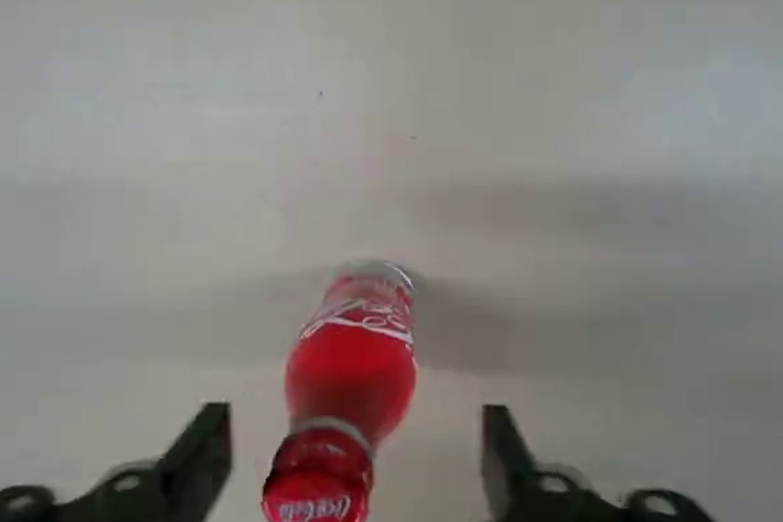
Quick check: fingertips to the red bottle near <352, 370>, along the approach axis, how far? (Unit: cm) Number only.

2.5

